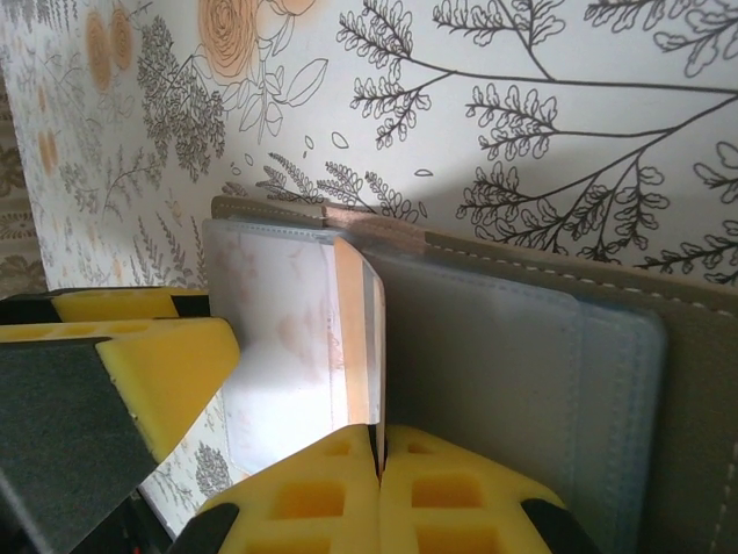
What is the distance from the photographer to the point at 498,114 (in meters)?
0.085

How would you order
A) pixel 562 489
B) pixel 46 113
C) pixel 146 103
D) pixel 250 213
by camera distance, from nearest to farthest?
1. pixel 562 489
2. pixel 250 213
3. pixel 146 103
4. pixel 46 113

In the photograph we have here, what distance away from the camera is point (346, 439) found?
0.272 ft

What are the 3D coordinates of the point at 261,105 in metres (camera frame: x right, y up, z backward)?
(-0.034, 0.054, -0.141)

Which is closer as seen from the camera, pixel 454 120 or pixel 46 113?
pixel 454 120

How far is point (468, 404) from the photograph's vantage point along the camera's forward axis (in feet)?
0.305

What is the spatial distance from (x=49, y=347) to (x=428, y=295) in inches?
3.51

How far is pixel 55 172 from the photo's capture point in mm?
391

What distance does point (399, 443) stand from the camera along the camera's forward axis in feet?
0.267

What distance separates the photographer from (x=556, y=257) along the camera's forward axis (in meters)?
0.082

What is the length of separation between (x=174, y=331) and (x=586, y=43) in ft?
0.381

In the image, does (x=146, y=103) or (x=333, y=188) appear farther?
(x=146, y=103)

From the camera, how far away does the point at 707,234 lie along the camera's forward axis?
0.065 metres

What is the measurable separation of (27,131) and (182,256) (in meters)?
0.368

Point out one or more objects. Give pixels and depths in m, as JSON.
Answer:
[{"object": "grey pocket", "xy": [521, 369], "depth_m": 0.083}]

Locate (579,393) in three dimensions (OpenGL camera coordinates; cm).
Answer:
(3.6, -2.0, -7.6)

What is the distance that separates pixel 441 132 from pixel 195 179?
12.7 centimetres

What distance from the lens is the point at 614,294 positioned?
0.075 m
